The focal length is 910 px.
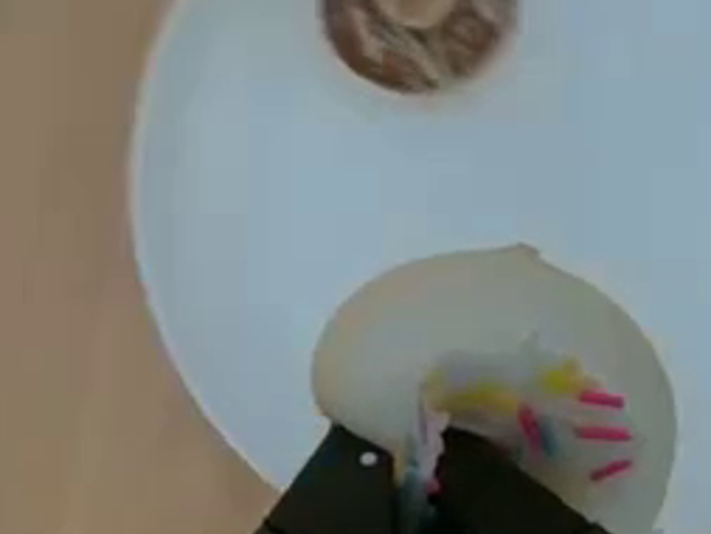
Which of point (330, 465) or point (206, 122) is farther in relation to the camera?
point (206, 122)

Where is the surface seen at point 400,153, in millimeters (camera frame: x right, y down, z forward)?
(11, -30, 239)

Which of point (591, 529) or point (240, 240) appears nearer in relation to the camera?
point (591, 529)

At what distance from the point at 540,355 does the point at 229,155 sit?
152mm

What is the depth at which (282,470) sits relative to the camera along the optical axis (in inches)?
9.95

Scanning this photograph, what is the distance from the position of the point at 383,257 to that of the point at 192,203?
2.08 inches

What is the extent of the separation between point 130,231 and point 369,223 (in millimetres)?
68

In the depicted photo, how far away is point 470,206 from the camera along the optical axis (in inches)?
9.50

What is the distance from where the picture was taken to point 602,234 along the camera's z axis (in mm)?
242

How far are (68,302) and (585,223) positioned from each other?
0.145m

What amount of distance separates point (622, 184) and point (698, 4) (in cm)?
4.7

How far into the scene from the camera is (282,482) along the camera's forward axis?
0.254 metres

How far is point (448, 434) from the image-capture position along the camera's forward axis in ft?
0.321

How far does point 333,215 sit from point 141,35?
71 mm

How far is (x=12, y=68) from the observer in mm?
246

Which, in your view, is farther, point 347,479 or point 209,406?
point 209,406

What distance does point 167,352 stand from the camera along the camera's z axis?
25.9 cm

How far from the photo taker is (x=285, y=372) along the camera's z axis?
0.248 metres

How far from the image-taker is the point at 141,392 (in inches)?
10.30

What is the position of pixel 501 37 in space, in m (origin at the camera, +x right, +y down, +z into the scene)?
(0.036, -0.057, 0.232)

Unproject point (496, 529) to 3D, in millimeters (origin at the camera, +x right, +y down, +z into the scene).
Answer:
(11, 22, 75)
